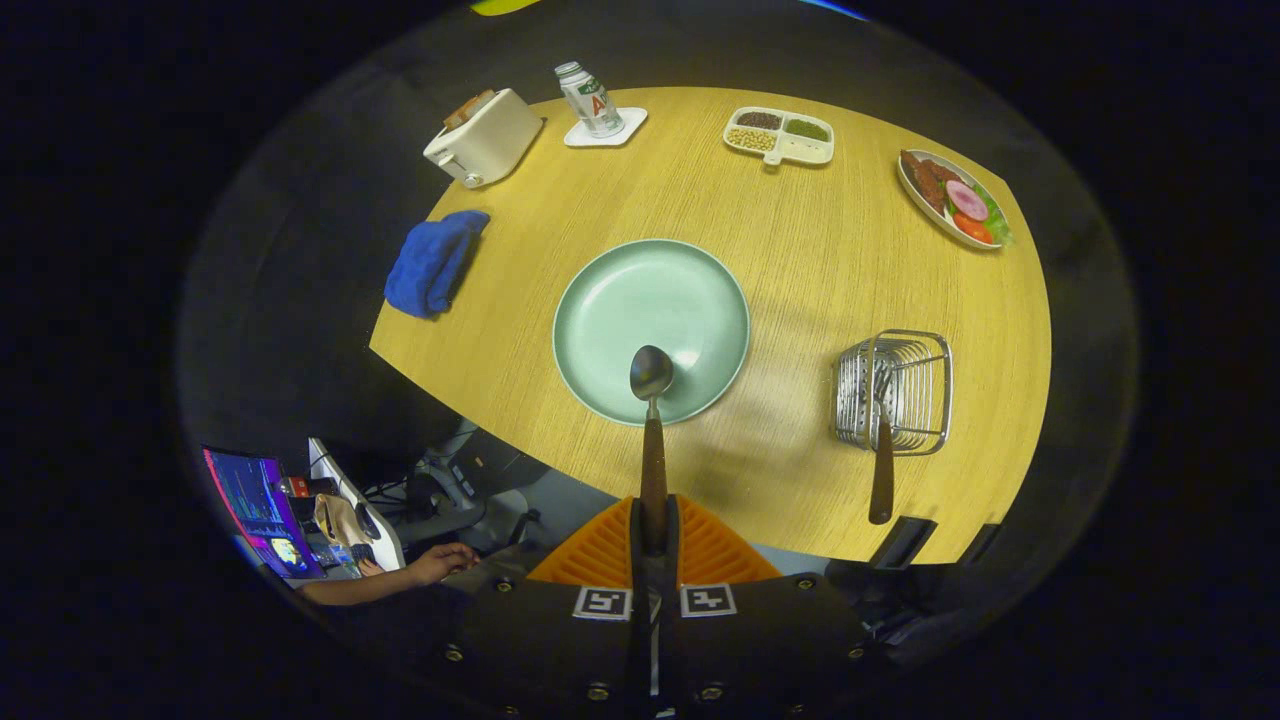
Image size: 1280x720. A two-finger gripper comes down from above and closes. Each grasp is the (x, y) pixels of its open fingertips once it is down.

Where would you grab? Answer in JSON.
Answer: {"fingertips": [[550, 316], [593, 314]]}

